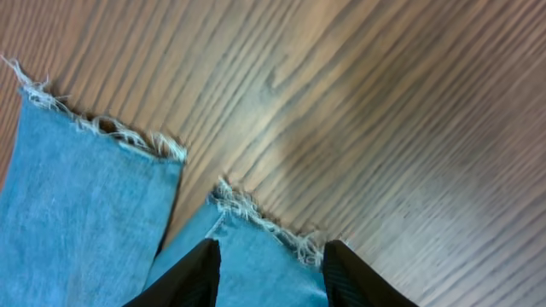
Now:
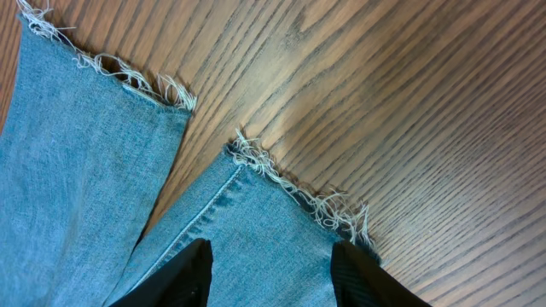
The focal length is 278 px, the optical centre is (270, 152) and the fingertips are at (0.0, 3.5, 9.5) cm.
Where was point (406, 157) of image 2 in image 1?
[377, 194]
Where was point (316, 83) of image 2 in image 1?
[290, 132]
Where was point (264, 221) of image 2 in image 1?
[251, 262]
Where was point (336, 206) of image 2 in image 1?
[317, 243]
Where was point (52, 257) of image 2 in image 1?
out of view
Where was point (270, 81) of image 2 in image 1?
[249, 131]
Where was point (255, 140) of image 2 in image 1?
[238, 185]
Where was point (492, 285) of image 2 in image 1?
out of view
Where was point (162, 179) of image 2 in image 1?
[160, 231]
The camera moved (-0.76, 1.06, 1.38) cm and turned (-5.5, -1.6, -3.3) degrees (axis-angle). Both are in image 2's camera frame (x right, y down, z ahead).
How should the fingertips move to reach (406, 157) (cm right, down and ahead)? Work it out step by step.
Same point in image 1: (377, 194)
Lens distortion: small
With the camera's turn undone = (377, 194) rotated by (5.5, 1.6, 3.3) degrees = (383, 174)
Disparity in x = 383 - 406 = -23 px
Pixels from centre = 383 - 270 = 113 px
Depth = (focal length · move right - pixels from centre · move ahead) / disparity = (278 · (-0.76) - 113 · 1.38) / (-23) = (-211.28 - 155.94) / (-23) = -367.22 / (-23) = 16.0 cm
Right of the camera = (x - centre x) · depth / focal length = (406 - 270) · 16.0 / 278 = 7.8 cm
Down from the camera = (y - centre y) · depth / focal length = (157 - 152) · 16.0 / 278 = 0.3 cm
From the fingertips = (right, down, depth) - fingertips = (7.8, 0.3, 16.0) - (0.0, 3.5, 9.5) = (7.8, -3.2, 6.5) cm
Between the fingers? no
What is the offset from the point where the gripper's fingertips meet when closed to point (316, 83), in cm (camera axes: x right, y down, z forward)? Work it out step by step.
Same point in image 1: (290, 132)
Lens distortion: small
With the camera's turn undone = (290, 132) rotated by (5.5, 1.6, 3.3) degrees = (300, 106)
Disparity in y = 106 - 83 = 23 px
Pixels from centre = 106 - 152 = -46 px
Depth = (focal length · move down - pixels from centre · move ahead) / disparity = (278 · 1.06 - (-46) · 1.38) / 23 = (294.68 - (-63.48)) / 23 = 358.16 / 23 = 15.6 cm
Right of the camera = (x - centre x) · depth / focal length = (316 - 270) · 15.6 / 278 = 2.6 cm
Down from the camera = (y - centre y) · depth / focal length = (83 - 152) · 15.6 / 278 = -3.9 cm
From the fingertips = (right, down, depth) - fingertips = (2.6, -3.9, 15.6) - (0.0, 3.5, 9.5) = (2.6, -7.4, 6.1) cm
Between the fingers? no
